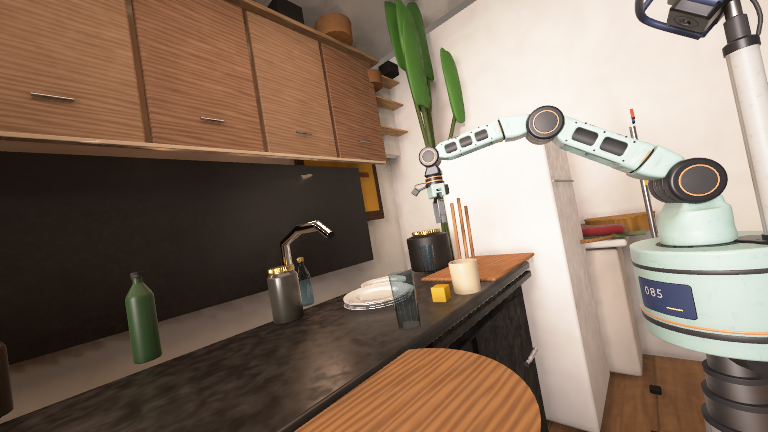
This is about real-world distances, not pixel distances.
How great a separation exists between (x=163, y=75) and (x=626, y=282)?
9.925 ft

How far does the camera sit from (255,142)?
1.85m

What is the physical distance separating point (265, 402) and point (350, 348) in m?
0.23

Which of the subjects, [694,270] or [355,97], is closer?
[694,270]

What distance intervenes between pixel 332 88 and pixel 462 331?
2188 millimetres

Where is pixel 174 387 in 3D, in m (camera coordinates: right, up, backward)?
(-0.484, -0.396, -0.671)

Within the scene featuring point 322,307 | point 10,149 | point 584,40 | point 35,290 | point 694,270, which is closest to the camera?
point 694,270

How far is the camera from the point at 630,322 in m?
1.79

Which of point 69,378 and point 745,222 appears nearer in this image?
point 69,378

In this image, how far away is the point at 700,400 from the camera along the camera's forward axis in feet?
4.99

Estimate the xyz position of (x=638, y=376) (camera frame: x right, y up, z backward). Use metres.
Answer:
(1.565, -0.987, -1.786)

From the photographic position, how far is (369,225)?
9.824ft

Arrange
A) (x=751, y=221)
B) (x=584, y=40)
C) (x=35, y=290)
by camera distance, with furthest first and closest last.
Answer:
(x=584, y=40) > (x=751, y=221) > (x=35, y=290)

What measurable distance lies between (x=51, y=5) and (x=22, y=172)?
74.0 centimetres

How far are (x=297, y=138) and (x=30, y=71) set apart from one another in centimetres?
122.0

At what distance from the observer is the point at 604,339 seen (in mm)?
1877

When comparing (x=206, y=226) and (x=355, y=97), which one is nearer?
(x=206, y=226)

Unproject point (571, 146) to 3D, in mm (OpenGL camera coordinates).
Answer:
(573, 212, -888)

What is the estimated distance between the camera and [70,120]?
1254 millimetres

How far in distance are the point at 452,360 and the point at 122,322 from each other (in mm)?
1698

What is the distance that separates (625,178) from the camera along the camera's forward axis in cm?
199.9

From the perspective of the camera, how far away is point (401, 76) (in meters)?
3.16

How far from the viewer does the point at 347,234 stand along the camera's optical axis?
2.60 meters
